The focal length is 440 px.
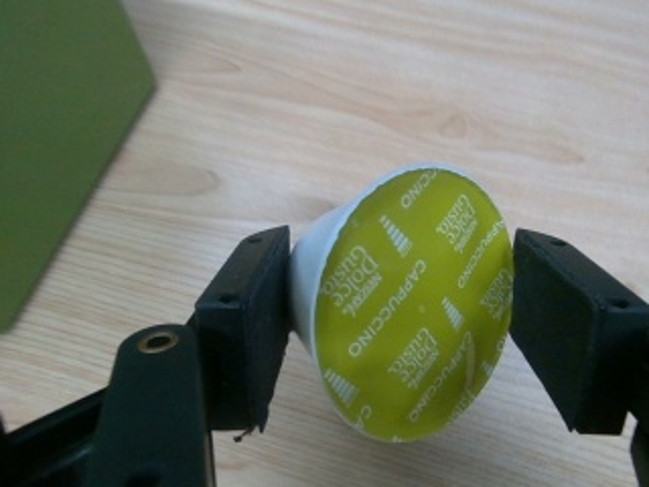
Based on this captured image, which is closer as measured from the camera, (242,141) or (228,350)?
(228,350)

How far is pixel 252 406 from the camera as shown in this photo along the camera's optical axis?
0.232 feet

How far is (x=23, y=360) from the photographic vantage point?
0.149 m

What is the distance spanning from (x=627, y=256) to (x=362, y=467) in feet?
0.416

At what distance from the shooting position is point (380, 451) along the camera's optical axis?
134mm

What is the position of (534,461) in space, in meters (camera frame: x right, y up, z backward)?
(0.065, -0.068, -0.132)

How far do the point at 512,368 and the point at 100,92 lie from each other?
0.177 m

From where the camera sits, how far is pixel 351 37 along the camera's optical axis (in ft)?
0.716

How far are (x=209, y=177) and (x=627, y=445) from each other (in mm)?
176

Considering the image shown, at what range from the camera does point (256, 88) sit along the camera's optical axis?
20.3cm

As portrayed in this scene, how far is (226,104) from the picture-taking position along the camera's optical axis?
19.9cm

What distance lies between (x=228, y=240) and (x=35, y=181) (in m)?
0.064

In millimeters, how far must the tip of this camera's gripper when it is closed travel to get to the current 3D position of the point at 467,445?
67

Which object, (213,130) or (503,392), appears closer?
(503,392)

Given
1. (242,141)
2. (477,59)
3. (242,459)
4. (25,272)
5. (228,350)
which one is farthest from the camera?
(477,59)

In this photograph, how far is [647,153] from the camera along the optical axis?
184 millimetres

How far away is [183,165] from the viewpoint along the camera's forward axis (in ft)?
0.603

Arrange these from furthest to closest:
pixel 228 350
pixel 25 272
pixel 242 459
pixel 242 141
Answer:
1. pixel 242 141
2. pixel 25 272
3. pixel 242 459
4. pixel 228 350

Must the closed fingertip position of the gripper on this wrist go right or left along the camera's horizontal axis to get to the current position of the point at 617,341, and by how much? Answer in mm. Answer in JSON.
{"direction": "right", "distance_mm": 27}

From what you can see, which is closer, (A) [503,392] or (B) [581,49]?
(A) [503,392]

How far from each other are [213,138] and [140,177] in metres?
0.033

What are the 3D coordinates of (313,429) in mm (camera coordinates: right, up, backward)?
(-3, -58, -138)

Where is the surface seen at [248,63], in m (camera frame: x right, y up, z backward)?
(-0.035, 0.085, -0.210)

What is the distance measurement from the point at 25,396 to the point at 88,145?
0.290 feet

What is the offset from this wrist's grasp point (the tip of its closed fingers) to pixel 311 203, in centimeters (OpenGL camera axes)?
(-2.2, 2.2, -6.3)

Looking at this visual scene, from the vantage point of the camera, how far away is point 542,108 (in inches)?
7.73

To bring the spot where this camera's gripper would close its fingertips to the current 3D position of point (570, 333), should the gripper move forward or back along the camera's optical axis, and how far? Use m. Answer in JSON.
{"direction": "back", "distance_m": 0.042}
